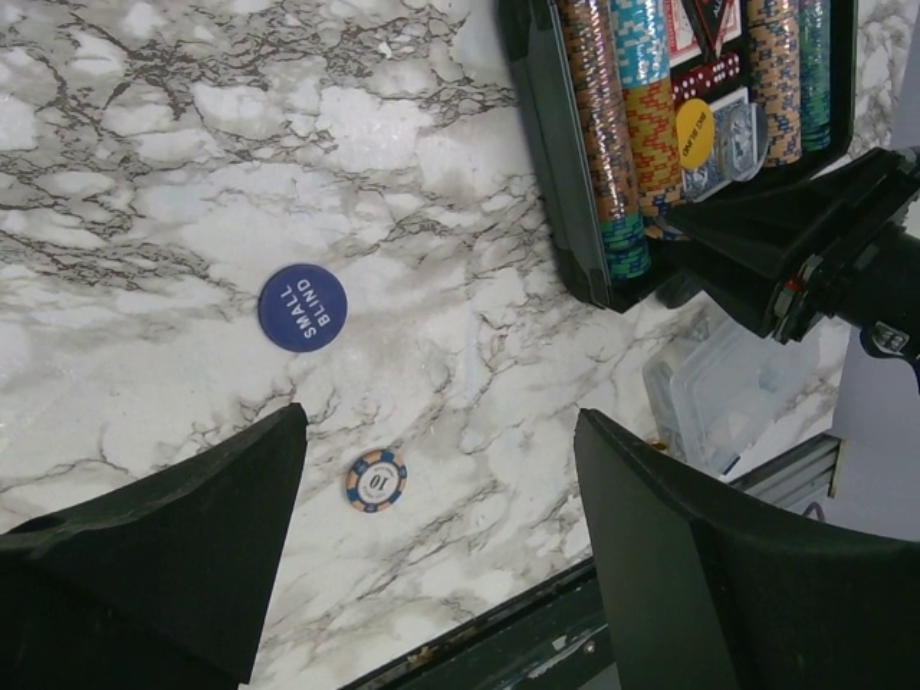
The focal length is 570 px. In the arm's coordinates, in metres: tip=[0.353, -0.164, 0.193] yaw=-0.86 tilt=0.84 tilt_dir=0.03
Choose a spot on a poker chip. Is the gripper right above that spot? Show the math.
Poker chip: at (378, 475)
Going straight down, the gripper lands at: (253, 318)
Gap right in the picture ≈ 0.065 m
Gap up in the picture ≈ -0.107 m
Picture right, in the arm's axes = (cos(yaw), sin(yaw)) = (cos(-0.86), sin(-0.86)) = (0.652, -0.758)
Picture up, in the arm's axes = (-sin(yaw), cos(yaw)) = (0.758, 0.652)
Move = gap right * picture right + gap up * picture up = 0.065 * (0.652, -0.758) + (-0.107) * (0.758, 0.652) = (-0.039, -0.119) m
Goal = tip + move = (0.353, -0.164) + (-0.039, -0.119) = (0.314, -0.283) m
Length of the move = sqrt((-0.039)^2 + (-0.119)^2) = 0.125 m
Lined up (within 0.02 m)? 0.125 >= 0.02, so no
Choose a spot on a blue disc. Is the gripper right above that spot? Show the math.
Blue disc: at (302, 301)
Going straight down, the gripper lands at: (253, 318)
Gap right in the picture ≈ 0.024 m
Gap up in the picture ≈ 0.007 m
Picture right, in the arm's axes = (cos(yaw), sin(yaw)) = (cos(-0.86), sin(-0.86)) = (0.652, -0.758)
Picture up, in the arm's axes = (-sin(yaw), cos(yaw)) = (0.758, 0.652)
Move = gap right * picture right + gap up * picture up = 0.024 * (0.652, -0.758) + 0.007 * (0.758, 0.652) = (0.021, -0.014) m
Goal = tip + move = (0.353, -0.164) + (0.021, -0.014) = (0.374, -0.178) m
Length of the move = sqrt(0.021^2 + (-0.014)^2) = 0.025 m
Lined up (within 0.02 m)? 0.025 >= 0.02, so no
